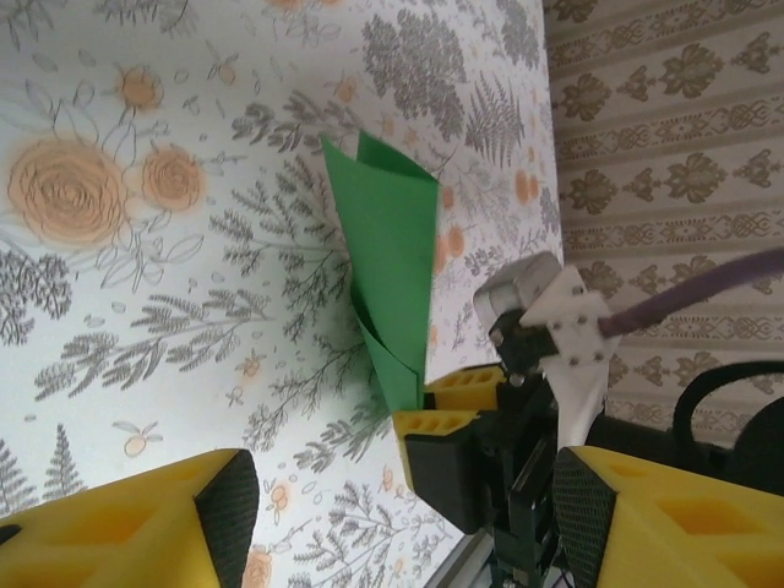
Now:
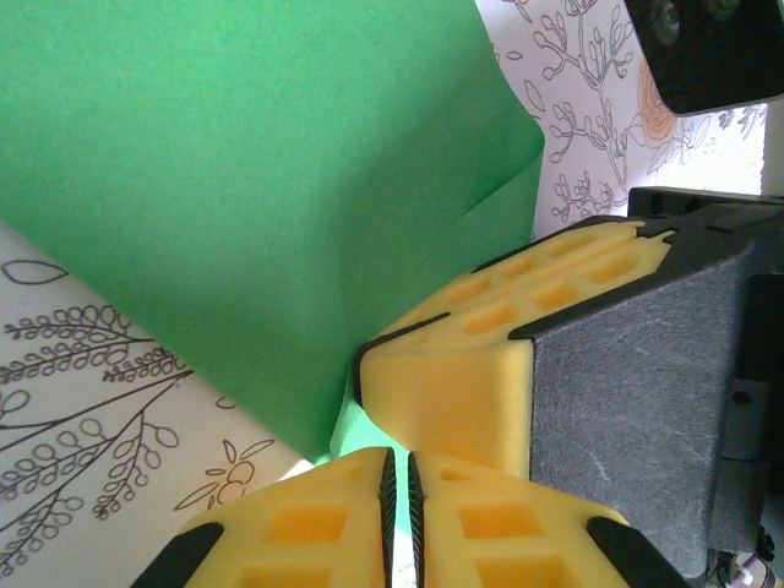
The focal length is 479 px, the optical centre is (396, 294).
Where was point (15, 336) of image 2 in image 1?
[210, 294]
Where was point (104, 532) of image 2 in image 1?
[216, 367]
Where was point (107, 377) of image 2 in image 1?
[226, 314]
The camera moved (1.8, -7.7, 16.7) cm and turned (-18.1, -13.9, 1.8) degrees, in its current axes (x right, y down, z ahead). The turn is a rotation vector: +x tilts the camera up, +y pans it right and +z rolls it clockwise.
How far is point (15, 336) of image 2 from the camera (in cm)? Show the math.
In image 1: (210, 294)
Lens distortion: small
With the camera's turn undone = (210, 294) rotated by (18.1, 13.9, -1.8) degrees = (327, 146)
Parallax in x = 327 − 15 = 312 px
Pixels from centre = 327 − 396 = -69 px
Depth = (focal length × move right − pixels from centre × move ahead) / parallax = (479 × 1.8 − (-69) × 16.7) / 312 = (862.2 − (-1152.3)) / 312 = 2014.5 / 312 = 6.5 cm
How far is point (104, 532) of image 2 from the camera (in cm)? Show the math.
In image 1: (216, 367)
Lens distortion: small
With the camera's turn undone = (216, 367) rotated by (18.1, 13.9, -1.8) degrees = (340, 217)
Parallax in y = 217 − 532 = -315 px
Pixels from centre = 217 − 294 = -77 px
Depth = (focal length × move down − pixels from centre × move ahead) / parallax = (479 × (-7.7) − (-77) × 16.7) / (-315) = (-3688.3 − (-1285.9)) / (-315) = -2402.4 / (-315) = 7.6 cm
